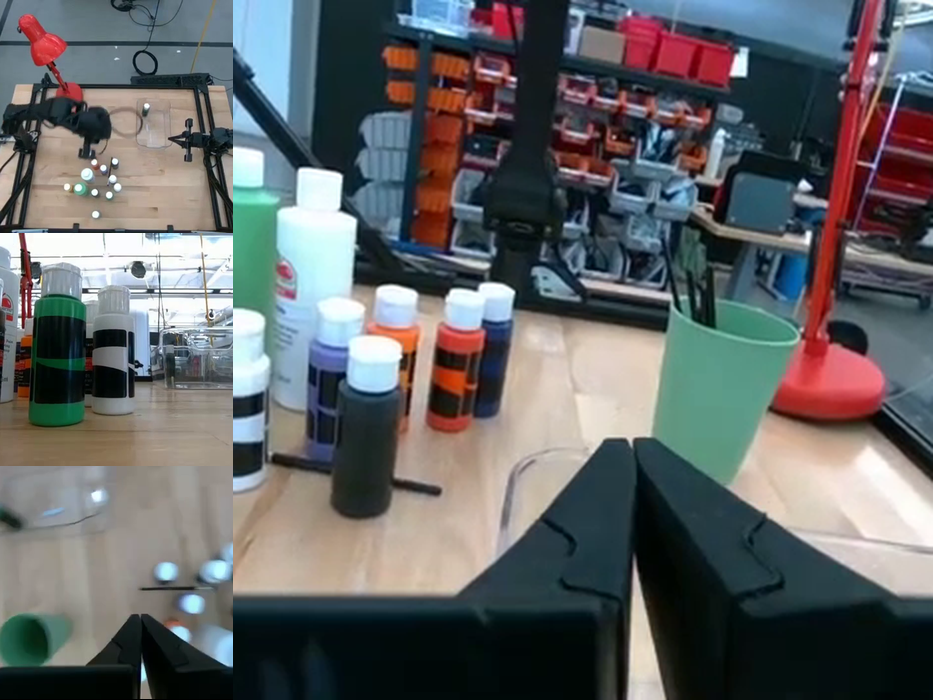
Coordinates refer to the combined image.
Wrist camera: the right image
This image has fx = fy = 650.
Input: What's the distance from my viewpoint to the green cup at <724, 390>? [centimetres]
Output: The camera is 41.0 centimetres from the green cup at <724, 390>.
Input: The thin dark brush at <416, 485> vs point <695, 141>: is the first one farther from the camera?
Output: No
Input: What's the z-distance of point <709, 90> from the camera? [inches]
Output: The camera is 83.3 inches from point <709, 90>.
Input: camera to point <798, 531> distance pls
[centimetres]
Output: Its depth is about 43.0 centimetres.
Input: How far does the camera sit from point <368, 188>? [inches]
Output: Depth: 103.2 inches.
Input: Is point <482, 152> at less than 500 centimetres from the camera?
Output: Yes
